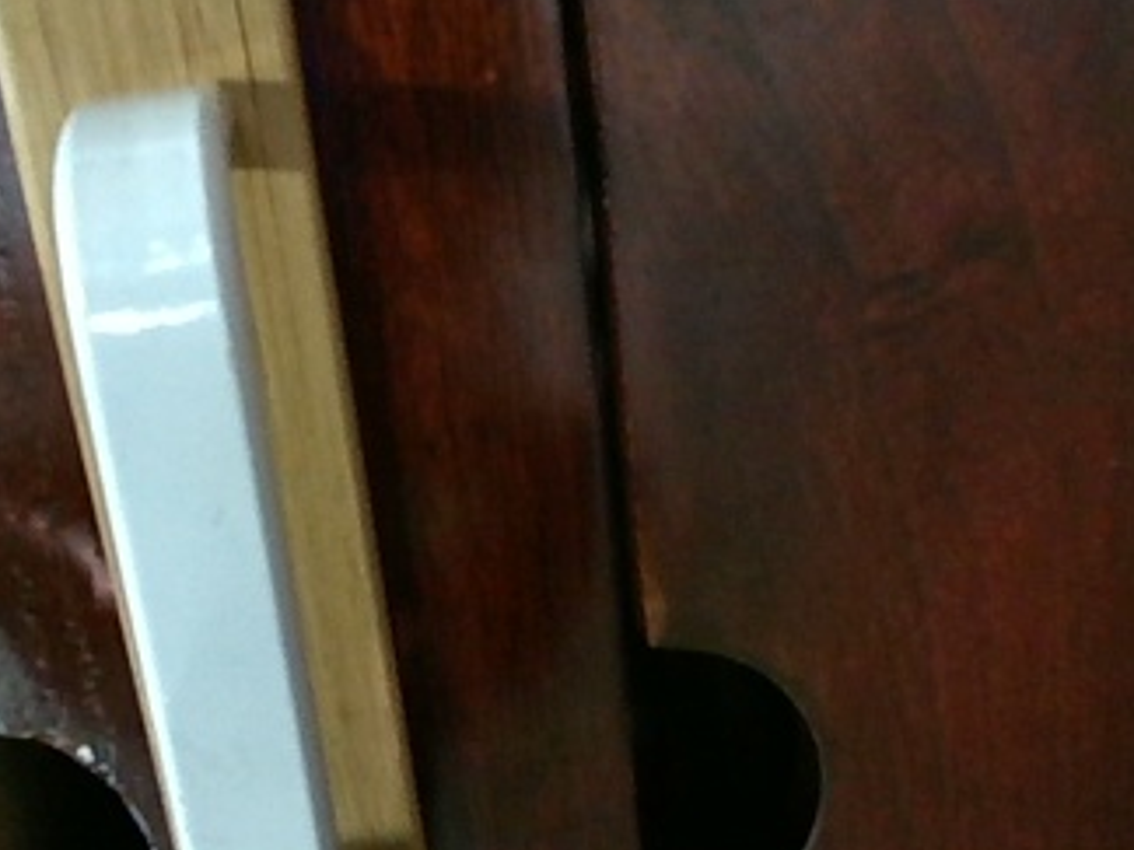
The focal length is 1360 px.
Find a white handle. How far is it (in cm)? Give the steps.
Location: (141, 183)
Edges: (146, 695), (305, 670)
Apparent size = √((305 - 146)² + (695 - 670)²) = 161 px
True size ≈ 1.4 cm
Depth = focal length · true size / apparent size = 1360 · 1.4 / 161 = 11.8 cm
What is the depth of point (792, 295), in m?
0.15
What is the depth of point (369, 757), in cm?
15.4
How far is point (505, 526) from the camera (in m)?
0.15
